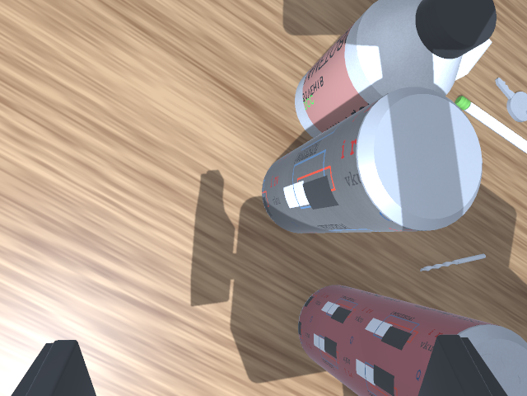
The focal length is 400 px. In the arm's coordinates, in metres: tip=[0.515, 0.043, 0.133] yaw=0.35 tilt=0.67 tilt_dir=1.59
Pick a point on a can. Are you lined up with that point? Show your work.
Can: pixel (397, 341)
Spot straight below the gripper: (197, 294)
Gap right in the image ≈ 0.069 m
Gap up in the image ≈ -0.008 m
Image right, in the arm's axes = (cos(yaw), sin(yaw)) = (cos(0.35), sin(0.35)) = (0.939, 0.343)
Image up, in the arm's axes = (-sin(yaw), cos(yaw)) = (-0.343, 0.939)
Move = gap right × image right + gap up × image up = 0.069 × (0.939, 0.343) + (-0.008) × (-0.343, 0.939) = (0.068, 0.016) m
Goal = tip + move = (0.515, 0.043) + (0.068, 0.016) = (0.583, 0.059) m
Length of the move = √(0.068² + 0.016²) = 0.070 m
Lined up (within 0.02 m)? 0.070 ≥ 0.02, so no
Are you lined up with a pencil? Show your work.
Pencil: pixel (492, 123)
Spot straight below the gripper: (197, 294)
Gap right in the image ≈ 0.225 m
Gap up in the image ≈ 0.120 m
Image right, in the arm's axes = (cos(yaw), sin(yaw)) = (cos(0.35), sin(0.35)) = (0.939, 0.343)
Image up, in the arm's axes = (-sin(yaw), cos(yaw)) = (-0.343, 0.939)
Move = gap right × image right + gap up × image up = 0.225 × (0.939, 0.343) + 0.120 × (-0.343, 0.939) = (0.170, 0.190) m
Goal = tip + move = (0.515, 0.043) + (0.170, 0.190) = (0.685, 0.233) m
Length of the move = √(0.170² + 0.190²) = 0.255 m
Lined up (within 0.02 m)? 0.255 ≥ 0.02, so no
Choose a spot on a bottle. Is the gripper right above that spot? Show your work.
Bottle: pixel (392, 56)
Spot straight below the gripper: (197, 294)
Gap right in the image ≈ 0.077 m
Gap up in the image ≈ 0.117 m
Image right, in the arm's axes = (cos(yaw), sin(yaw)) = (cos(0.35), sin(0.35)) = (0.939, 0.343)
Image up, in the arm's axes = (-sin(yaw), cos(yaw)) = (-0.343, 0.939)
Move = gap right × image right + gap up × image up = 0.077 × (0.939, 0.343) + 0.117 × (-0.343, 0.939) = (0.032, 0.136) m
Goal = tip + move = (0.515, 0.043) + (0.032, 0.136) = (0.547, 0.179) m
Length of the move = √(0.032² + 0.136²) = 0.140 m
Lined up (within 0.02 m)? 0.140 ≥ 0.02, so no
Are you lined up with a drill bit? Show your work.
Drill bit: pixel (454, 261)
Spot straight below the gripper: (197, 294)
Gap right in the image ≈ 0.189 m
Gap up in the image ≈ 0.015 m
Image right, in the arm's axes = (cos(yaw), sin(yaw)) = (cos(0.35), sin(0.35)) = (0.939, 0.343)
Image up, in the arm's axes = (-sin(yaw), cos(yaw)) = (-0.343, 0.939)
Move = gap right × image right + gap up × image up = 0.189 × (0.939, 0.343) + 0.015 × (-0.343, 0.939) = (0.172, 0.079) m
Goal = tip + move = (0.515, 0.043) + (0.172, 0.079) = (0.687, 0.122) m
Length of the move = √(0.172² + 0.079²) = 0.189 m
Lined up (within 0.02 m)? 0.189 ≥ 0.02, so no
